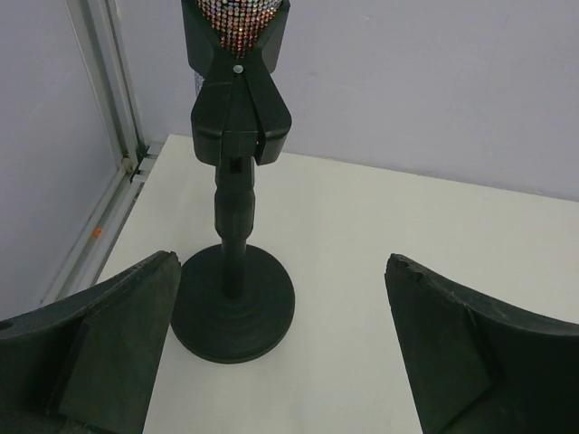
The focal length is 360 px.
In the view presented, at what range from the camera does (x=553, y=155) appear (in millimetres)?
422

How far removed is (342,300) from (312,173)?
6.68 inches

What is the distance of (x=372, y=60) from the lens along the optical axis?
354mm

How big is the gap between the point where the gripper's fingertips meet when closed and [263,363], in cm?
16.9

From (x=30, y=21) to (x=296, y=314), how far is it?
0.313 meters

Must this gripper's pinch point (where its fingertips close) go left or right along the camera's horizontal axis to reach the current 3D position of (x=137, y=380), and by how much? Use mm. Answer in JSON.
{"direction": "left", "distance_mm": 44}

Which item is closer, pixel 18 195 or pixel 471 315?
pixel 471 315

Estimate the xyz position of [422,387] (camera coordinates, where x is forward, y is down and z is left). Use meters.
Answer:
(0.112, 0.054, -0.042)

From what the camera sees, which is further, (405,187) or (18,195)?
(405,187)

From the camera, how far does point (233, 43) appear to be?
0.142m

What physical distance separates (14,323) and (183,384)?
0.218 metres

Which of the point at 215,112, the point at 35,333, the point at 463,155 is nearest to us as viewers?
the point at 35,333

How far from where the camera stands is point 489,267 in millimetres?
380

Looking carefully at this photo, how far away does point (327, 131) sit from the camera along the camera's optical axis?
0.424m

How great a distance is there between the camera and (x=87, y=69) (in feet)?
1.122

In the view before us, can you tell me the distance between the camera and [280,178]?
0.422 meters

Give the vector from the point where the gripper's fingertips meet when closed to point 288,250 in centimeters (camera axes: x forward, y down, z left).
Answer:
(21.0, 1.3, -0.1)

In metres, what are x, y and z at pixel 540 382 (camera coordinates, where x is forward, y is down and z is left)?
(0.061, 0.028, -0.044)

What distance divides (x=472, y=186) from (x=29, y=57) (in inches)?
19.11

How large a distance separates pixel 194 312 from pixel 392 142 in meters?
0.297

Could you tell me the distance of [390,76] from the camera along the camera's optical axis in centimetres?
36.6

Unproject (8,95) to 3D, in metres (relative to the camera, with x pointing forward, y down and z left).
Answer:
(0.257, -0.090, 0.206)

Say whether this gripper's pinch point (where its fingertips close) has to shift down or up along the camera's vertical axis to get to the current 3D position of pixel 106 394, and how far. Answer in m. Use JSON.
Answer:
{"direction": "down", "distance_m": 0.027}

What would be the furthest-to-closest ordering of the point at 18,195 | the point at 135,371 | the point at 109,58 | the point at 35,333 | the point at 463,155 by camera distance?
1. the point at 463,155
2. the point at 109,58
3. the point at 18,195
4. the point at 135,371
5. the point at 35,333

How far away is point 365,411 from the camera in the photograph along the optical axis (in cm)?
27.3

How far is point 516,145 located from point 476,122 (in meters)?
0.063

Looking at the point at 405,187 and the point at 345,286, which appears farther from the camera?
the point at 405,187
